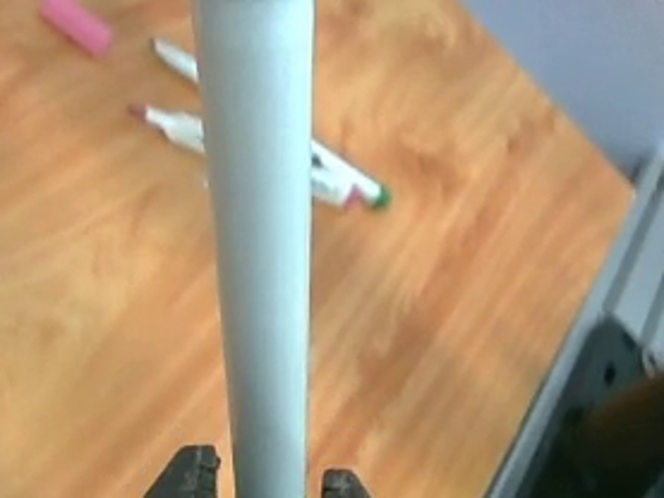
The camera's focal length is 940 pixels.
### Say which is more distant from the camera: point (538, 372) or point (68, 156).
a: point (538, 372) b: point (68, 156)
a

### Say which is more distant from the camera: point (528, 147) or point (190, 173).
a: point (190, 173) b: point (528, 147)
b

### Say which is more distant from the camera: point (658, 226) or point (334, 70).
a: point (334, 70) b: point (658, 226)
b

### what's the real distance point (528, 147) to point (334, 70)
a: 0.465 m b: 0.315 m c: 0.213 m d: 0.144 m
d

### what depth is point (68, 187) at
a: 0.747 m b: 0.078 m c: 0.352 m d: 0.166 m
c

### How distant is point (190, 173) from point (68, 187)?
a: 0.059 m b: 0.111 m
a

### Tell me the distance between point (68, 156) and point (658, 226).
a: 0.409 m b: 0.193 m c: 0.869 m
a

